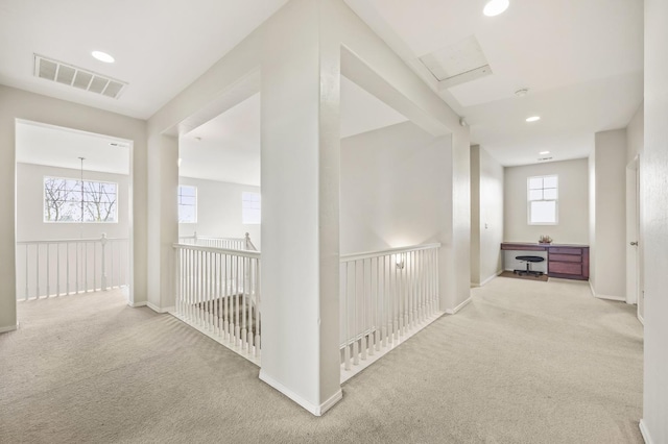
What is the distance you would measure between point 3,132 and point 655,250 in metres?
5.50

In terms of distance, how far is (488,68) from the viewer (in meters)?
2.75

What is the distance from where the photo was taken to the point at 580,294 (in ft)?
15.4

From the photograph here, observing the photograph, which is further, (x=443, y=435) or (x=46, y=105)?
(x=46, y=105)

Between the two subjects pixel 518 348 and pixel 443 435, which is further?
pixel 518 348

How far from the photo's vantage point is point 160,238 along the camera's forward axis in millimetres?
3674

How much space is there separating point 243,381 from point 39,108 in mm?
3840

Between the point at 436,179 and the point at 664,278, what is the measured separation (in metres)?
2.70

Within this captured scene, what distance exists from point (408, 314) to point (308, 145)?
7.62ft

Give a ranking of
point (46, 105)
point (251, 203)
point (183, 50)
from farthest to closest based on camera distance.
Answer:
point (251, 203), point (46, 105), point (183, 50)

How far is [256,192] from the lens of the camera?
10352 mm

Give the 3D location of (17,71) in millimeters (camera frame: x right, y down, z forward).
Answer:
(-3103, -1477, 2713)

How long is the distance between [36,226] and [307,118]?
823cm

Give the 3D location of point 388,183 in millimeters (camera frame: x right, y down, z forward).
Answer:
(887, -616, 4480)

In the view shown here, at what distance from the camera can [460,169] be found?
3889mm

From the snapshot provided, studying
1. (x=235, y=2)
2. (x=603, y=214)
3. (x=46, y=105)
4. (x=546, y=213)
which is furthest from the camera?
(x=546, y=213)

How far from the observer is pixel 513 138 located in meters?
4.84

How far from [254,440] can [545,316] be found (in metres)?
3.74

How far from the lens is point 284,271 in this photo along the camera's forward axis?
1965mm

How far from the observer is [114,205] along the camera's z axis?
24.7 ft

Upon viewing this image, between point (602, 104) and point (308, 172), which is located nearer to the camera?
point (308, 172)

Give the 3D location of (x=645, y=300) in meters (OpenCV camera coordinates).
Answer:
(1.77, 0.45, 1.57)

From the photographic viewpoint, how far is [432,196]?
12.8ft
